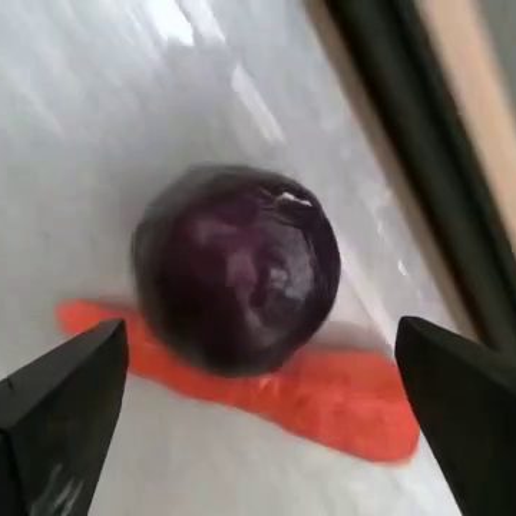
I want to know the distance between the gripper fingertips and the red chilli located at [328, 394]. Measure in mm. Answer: The gap is 78 mm.
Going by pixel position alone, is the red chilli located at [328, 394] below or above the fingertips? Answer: In the picture, the red chilli located at [328, 394] is below the fingertips.
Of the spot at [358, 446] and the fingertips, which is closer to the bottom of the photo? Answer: The spot at [358, 446] is closer to the bottom edge than the fingertips.
